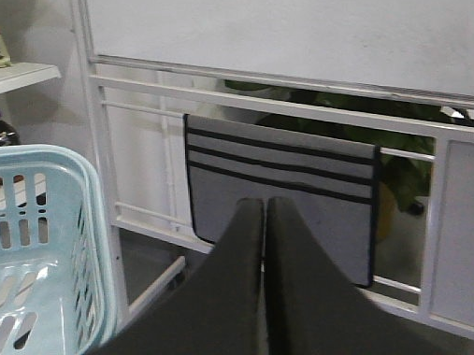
The basket: nearer than 80 cm to the end effector's fingertips? Write 1 for yes and 0 for no.

1

